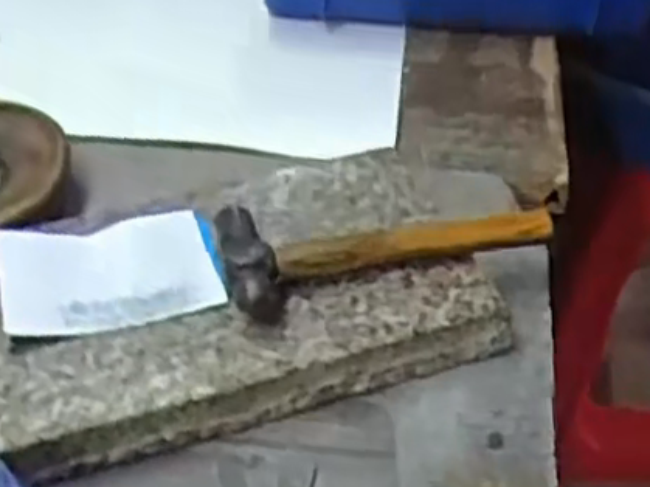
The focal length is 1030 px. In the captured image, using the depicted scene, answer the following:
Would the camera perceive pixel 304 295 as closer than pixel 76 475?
No

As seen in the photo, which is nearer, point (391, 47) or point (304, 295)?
point (304, 295)

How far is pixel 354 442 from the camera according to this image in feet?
1.420

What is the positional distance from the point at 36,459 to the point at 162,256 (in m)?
0.116

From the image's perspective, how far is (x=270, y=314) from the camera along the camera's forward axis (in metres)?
0.445

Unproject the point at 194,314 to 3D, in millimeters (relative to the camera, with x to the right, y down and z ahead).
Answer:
(-58, 31, 458)

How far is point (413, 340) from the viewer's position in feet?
1.470

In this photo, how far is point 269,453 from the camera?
0.427 metres

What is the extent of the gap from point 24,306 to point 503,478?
0.709 feet

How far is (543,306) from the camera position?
492 mm

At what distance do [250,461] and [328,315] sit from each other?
7.4cm

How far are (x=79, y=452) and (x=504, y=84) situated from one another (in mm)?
388

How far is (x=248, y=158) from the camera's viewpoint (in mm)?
594

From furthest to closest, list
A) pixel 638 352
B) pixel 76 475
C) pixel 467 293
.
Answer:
pixel 638 352
pixel 467 293
pixel 76 475

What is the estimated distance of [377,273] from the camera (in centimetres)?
46.9

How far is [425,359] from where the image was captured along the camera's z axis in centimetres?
45.4

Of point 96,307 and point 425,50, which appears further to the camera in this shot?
point 425,50

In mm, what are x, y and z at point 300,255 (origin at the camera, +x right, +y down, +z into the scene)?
(-11, 5, 459)

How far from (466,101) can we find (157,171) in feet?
0.695

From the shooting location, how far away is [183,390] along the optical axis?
0.420 metres

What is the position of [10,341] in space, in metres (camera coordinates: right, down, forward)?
(-0.133, 0.042, 0.441)

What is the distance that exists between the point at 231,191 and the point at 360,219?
6.6 cm

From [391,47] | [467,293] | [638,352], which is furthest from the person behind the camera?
[638,352]
